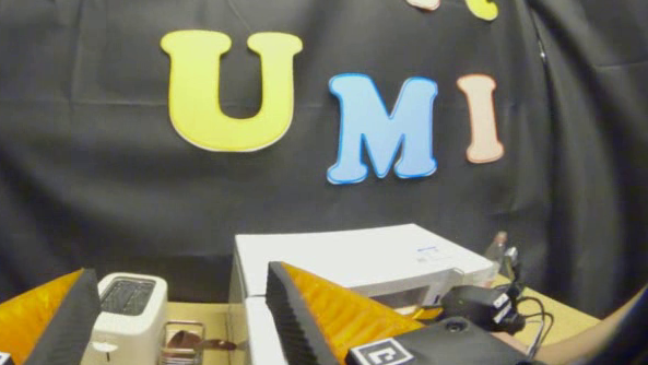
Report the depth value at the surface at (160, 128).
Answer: 70.9 cm.
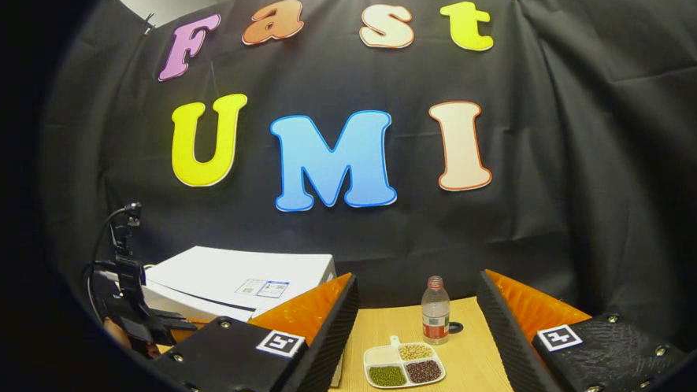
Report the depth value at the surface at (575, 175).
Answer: 51.4 cm.
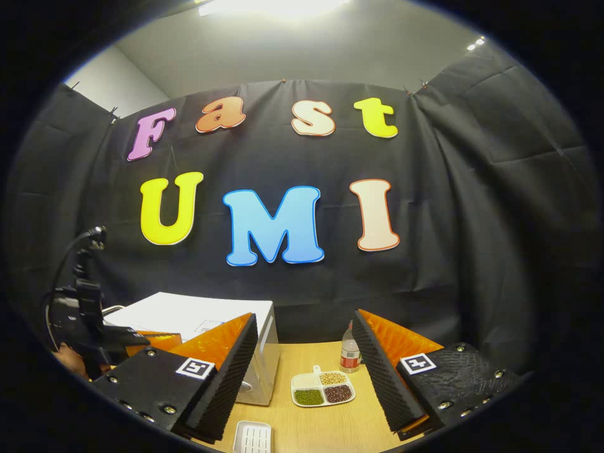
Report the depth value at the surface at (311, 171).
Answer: 73.5 cm.
